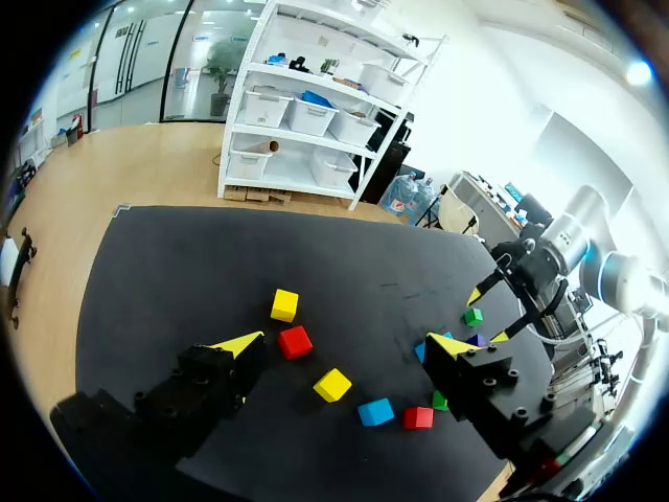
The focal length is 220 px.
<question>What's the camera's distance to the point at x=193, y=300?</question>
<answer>The point at x=193, y=300 has a depth from the camera of 0.239 metres.</answer>
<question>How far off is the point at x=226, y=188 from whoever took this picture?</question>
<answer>Measured from the camera, the point at x=226, y=188 is 1.421 metres away.</answer>
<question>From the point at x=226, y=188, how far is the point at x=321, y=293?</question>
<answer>The 3D distance between the point at x=226, y=188 and the point at x=321, y=293 comes to 1.482 metres.</answer>
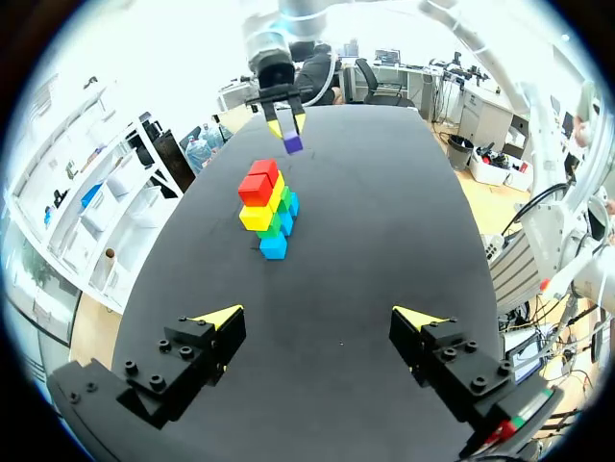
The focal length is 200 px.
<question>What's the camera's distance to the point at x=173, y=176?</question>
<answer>The point at x=173, y=176 has a depth from the camera of 1.600 metres.</answer>
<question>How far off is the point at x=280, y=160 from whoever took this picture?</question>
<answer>Measured from the camera, the point at x=280, y=160 is 0.475 metres away.</answer>
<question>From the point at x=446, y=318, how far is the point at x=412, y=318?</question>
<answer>The 3D distance between the point at x=446, y=318 and the point at x=412, y=318 comes to 0.184 metres.</answer>
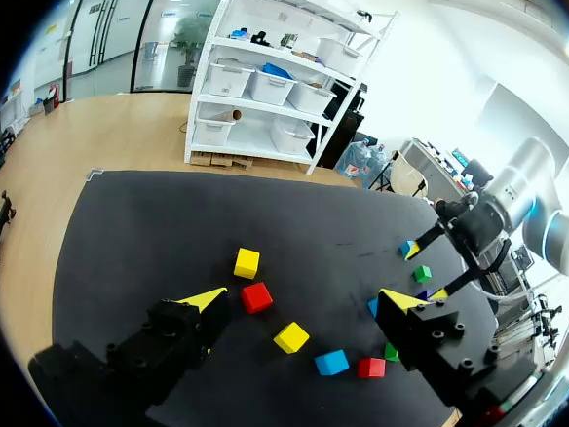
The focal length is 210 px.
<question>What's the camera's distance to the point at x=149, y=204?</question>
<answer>The point at x=149, y=204 has a depth from the camera of 0.303 metres.</answer>
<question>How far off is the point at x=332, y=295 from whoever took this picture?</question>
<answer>Measured from the camera, the point at x=332, y=295 is 0.314 metres away.</answer>
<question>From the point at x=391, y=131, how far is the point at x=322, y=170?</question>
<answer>The 3D distance between the point at x=391, y=131 and the point at x=322, y=170 comes to 1.371 metres.</answer>
